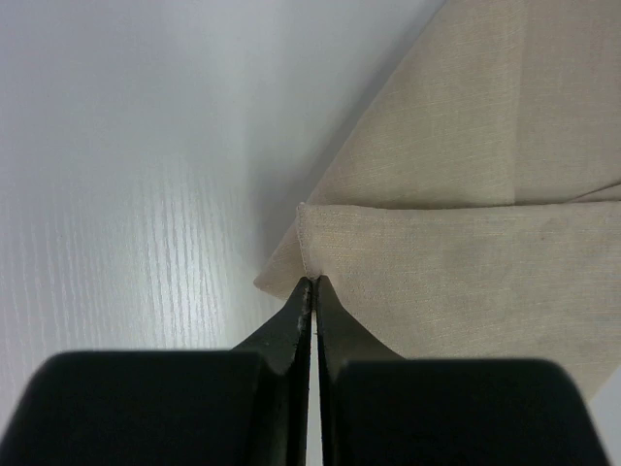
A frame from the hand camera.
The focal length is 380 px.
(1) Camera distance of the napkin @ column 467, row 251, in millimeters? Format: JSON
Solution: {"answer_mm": 217}
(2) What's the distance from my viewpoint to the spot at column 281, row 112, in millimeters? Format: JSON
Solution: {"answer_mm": 197}
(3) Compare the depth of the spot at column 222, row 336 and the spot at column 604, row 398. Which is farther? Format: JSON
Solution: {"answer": "spot at column 604, row 398"}
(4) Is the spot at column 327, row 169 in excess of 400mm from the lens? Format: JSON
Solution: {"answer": false}
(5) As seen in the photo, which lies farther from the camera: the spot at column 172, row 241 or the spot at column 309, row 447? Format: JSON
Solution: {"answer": "spot at column 172, row 241"}
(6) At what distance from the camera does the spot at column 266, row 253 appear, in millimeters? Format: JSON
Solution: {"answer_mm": 207}
